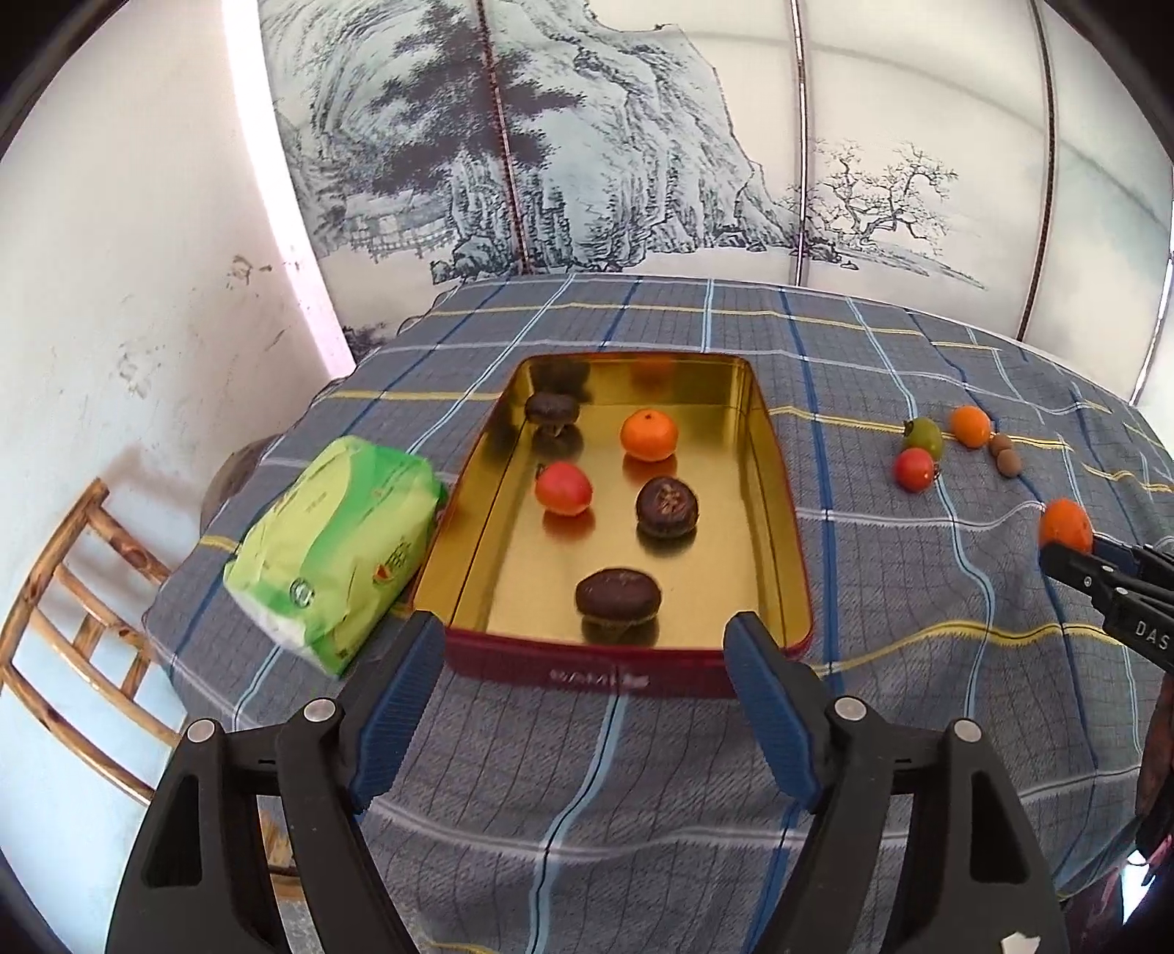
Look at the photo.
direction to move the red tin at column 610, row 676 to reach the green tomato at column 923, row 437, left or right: right
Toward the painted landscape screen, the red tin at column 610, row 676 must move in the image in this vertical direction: up.
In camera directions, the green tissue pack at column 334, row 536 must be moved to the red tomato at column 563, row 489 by 121 millimeters to the right, 26 millimeters up and 51 millimeters forward.
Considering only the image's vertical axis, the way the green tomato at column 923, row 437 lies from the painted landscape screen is down.
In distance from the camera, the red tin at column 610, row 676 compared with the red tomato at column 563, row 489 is closer.
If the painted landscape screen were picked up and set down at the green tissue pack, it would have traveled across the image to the left.
